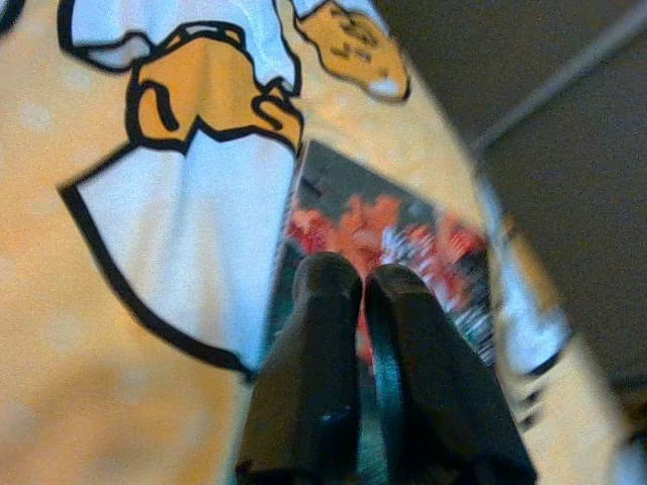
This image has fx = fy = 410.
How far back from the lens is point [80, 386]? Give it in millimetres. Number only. 116
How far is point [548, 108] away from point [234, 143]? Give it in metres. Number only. 0.951
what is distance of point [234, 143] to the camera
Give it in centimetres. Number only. 19.0
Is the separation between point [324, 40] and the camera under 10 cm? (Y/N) N.
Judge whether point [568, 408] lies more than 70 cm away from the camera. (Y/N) N.
